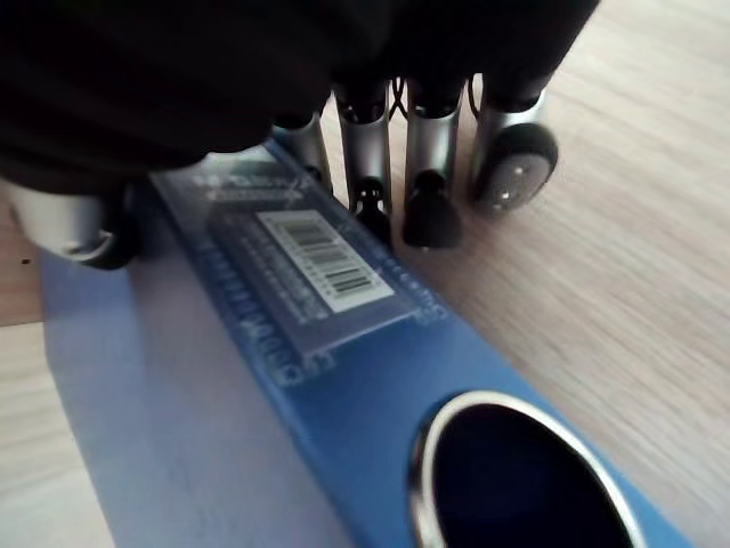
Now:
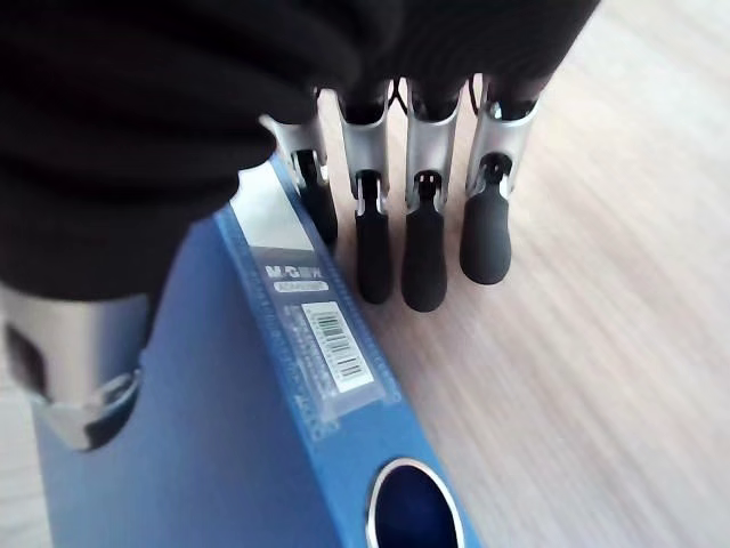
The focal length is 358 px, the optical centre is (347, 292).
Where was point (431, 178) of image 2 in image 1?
on the gripper
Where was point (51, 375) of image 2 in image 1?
moved
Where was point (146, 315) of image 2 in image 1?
on the gripper
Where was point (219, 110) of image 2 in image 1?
on the gripper
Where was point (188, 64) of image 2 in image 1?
on the gripper
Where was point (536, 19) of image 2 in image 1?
on the gripper
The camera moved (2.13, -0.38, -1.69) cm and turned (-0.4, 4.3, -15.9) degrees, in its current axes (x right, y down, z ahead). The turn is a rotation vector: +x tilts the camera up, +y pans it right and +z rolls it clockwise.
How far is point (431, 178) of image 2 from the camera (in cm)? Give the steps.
Match in image 1: it moves with the camera, so can't triangulate
Estimated depth ≈ 13.9 cm
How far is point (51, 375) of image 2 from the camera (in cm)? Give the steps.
Match in image 1: it moved, so can't triangulate
Estimated depth ≈ 6.7 cm
